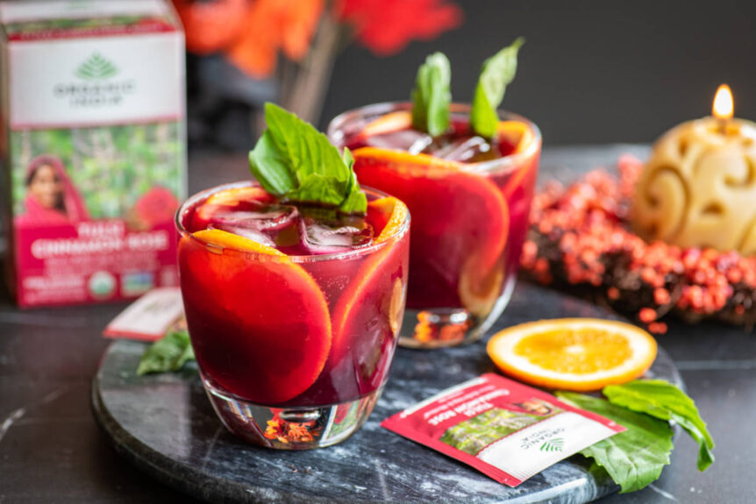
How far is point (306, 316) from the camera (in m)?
0.776
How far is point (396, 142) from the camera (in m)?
0.868
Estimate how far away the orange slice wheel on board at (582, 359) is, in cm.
86.1
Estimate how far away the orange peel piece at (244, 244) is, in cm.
76.1
